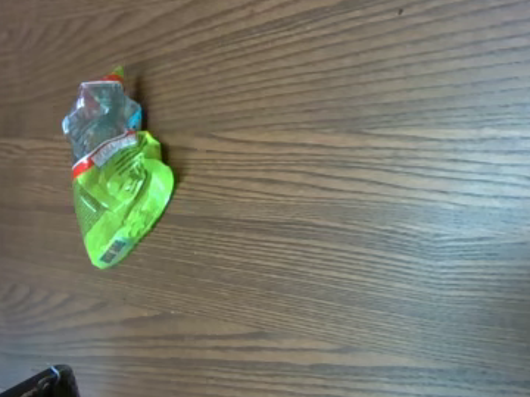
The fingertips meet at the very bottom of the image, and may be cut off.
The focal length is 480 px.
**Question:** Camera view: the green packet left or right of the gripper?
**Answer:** Going by the photo, left.

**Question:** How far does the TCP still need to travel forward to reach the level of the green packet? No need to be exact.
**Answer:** Around 307 millimeters forward.

